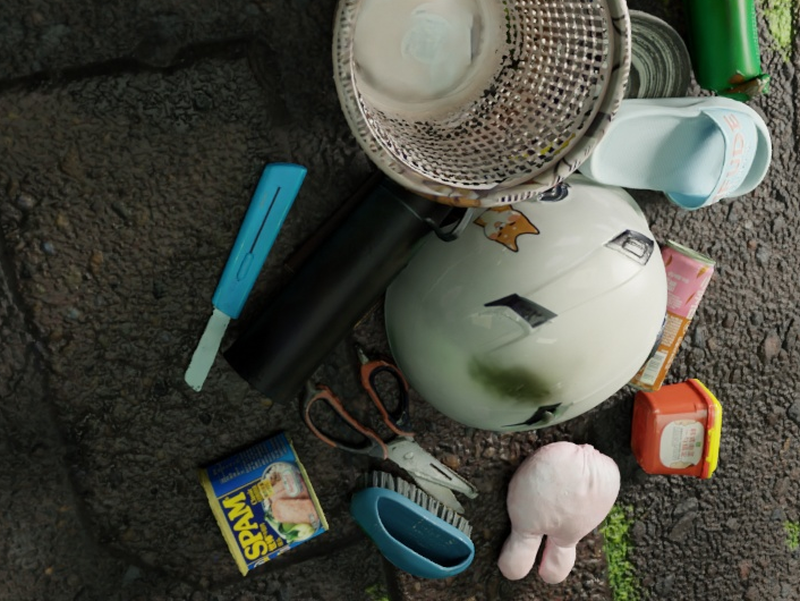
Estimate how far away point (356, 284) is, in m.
0.84
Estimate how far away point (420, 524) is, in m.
0.96
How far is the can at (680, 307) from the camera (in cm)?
105.1
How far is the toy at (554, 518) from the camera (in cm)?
106.1
